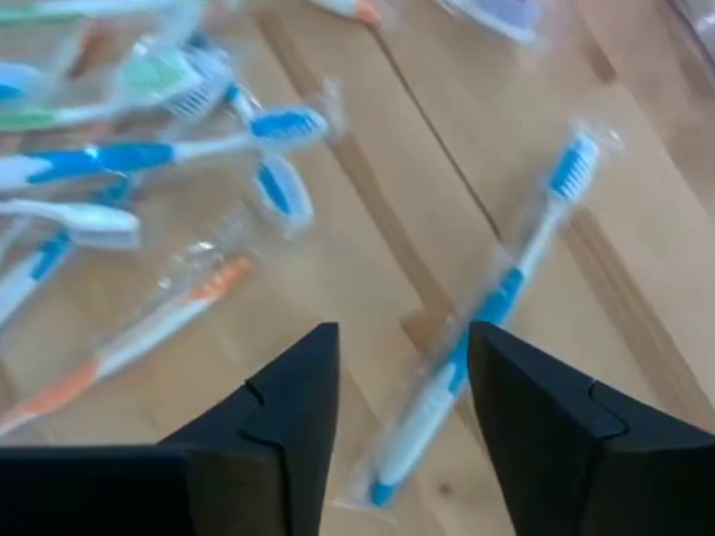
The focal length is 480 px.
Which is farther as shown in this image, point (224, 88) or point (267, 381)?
point (224, 88)

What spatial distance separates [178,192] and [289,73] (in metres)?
0.07

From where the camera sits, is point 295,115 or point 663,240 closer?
point 295,115

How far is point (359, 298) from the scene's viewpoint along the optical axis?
0.713 ft

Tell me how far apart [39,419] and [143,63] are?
16.1 centimetres

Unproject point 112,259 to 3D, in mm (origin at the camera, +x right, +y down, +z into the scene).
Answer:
(-109, -4, 219)

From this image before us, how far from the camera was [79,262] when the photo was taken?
0.719 feet

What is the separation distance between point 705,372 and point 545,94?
0.14 m

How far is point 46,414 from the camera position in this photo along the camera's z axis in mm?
215

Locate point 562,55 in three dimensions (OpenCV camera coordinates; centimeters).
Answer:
(9.4, -9.7, 21.8)

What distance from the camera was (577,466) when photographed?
64mm

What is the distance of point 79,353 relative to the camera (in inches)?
8.62

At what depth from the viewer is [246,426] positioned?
63 millimetres

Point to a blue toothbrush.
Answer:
[490,314]

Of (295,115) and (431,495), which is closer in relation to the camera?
(295,115)

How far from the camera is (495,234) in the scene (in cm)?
21.6

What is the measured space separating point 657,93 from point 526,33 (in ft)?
0.22

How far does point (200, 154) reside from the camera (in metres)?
0.21
